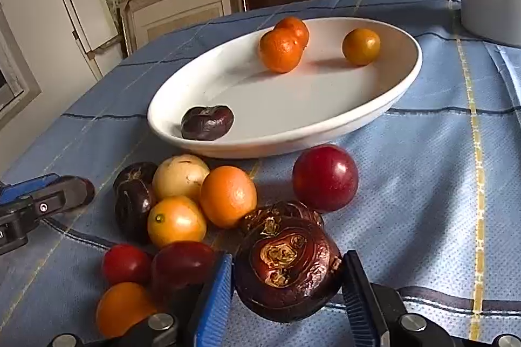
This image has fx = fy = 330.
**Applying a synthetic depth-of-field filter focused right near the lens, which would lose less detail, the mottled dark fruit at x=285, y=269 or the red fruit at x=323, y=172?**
The mottled dark fruit.

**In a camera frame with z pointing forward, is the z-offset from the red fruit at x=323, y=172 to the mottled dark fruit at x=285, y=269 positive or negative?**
Negative.

